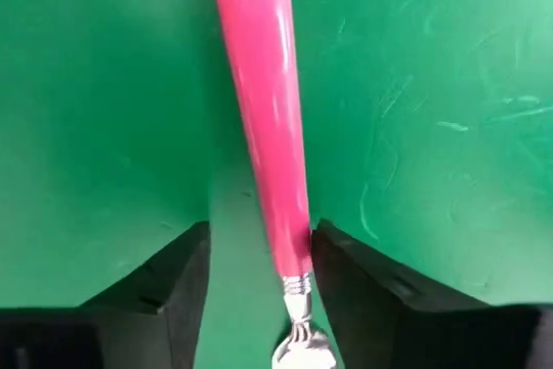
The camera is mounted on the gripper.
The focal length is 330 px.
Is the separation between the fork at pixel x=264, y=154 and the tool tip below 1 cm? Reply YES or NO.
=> NO
